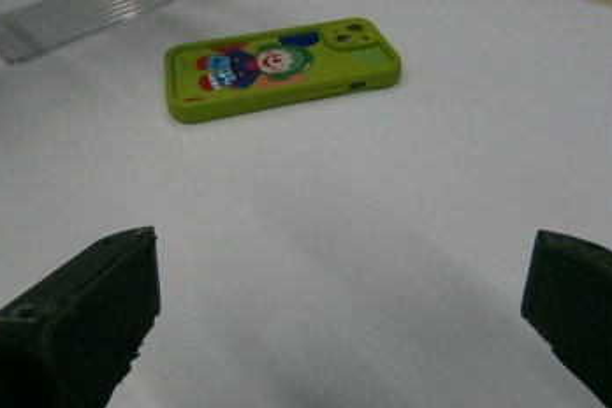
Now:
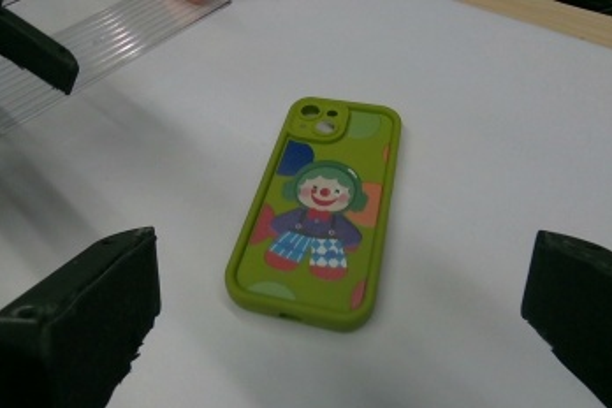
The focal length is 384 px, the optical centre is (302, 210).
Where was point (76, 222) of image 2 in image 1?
[98, 129]
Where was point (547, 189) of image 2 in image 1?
[568, 118]
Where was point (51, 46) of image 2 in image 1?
moved
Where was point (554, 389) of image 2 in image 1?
hidden
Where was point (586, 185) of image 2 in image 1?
[608, 117]
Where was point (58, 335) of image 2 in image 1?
on the gripper
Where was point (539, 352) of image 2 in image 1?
hidden
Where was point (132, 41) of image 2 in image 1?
out of view
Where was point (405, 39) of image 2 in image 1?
out of view
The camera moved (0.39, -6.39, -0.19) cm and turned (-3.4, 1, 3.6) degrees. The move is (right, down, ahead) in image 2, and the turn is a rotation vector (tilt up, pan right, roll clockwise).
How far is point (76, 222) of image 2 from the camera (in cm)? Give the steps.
In image 1: (98, 129)
Lens distortion: small
Without the rotation = (98, 129) rotated by (3.4, -1, -3.6) degrees = (81, 118)
Disparity in y = 118 - 222 = -104 px
Pixels from centre = 118 - 210 = -92 px
Depth = (focal length * move down - pixels from centre * move ahead) / disparity = (384 * (-6.39) - (-92) * (-0.19)) / (-104) = (-2453.76 - 17.48) / (-104) = -2471.24 / (-104) = 23.8 cm
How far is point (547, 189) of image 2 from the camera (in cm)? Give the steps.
In image 1: (568, 118)
Lens distortion: small
Without the rotation = (568, 118) rotated by (3.4, -1, -3.6) degrees = (556, 78)
Disparity in y = 78 - 189 = -111 px
Pixels from centre = 78 - 210 = -132 px
Depth = (focal length * move down - pixels from centre * move ahead) / disparity = (384 * (-6.39) - (-132) * (-0.19)) / (-111) = (-2453.76 - 25.08) / (-111) = -2478.84 / (-111) = 22.3 cm
